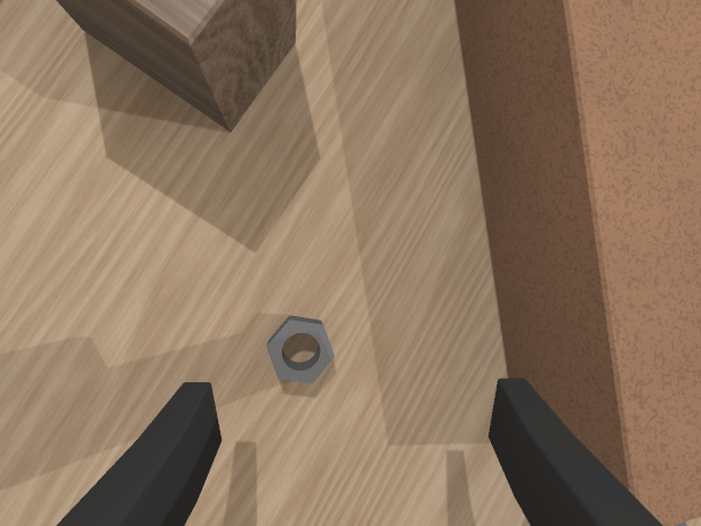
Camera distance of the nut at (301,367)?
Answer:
Approximately 121 mm.
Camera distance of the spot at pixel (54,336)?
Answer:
Approximately 115 mm.
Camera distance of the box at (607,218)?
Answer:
Approximately 89 mm.
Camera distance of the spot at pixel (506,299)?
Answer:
Approximately 133 mm.
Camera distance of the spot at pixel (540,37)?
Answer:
Approximately 97 mm.
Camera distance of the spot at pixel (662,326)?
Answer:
Approximately 92 mm.
